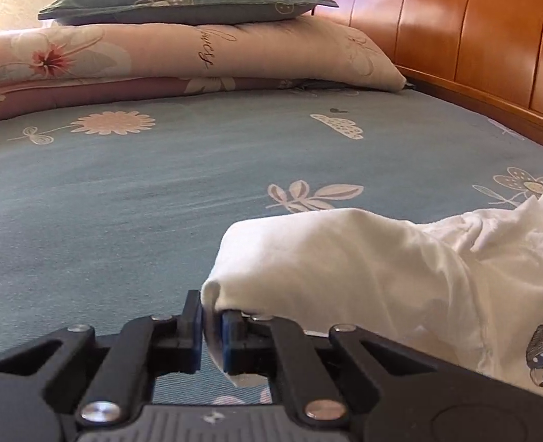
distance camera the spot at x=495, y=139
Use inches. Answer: roughly 27.9 inches
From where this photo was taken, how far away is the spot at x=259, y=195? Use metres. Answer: roughly 0.409 metres
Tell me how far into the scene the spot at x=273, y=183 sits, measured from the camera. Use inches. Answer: roughly 17.2 inches
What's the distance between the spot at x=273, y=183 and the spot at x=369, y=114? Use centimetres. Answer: roughly 41.2 centimetres
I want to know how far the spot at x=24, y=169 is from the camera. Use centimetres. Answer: roughly 41.7 centimetres
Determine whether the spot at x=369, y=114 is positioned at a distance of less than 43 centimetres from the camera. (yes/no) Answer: no
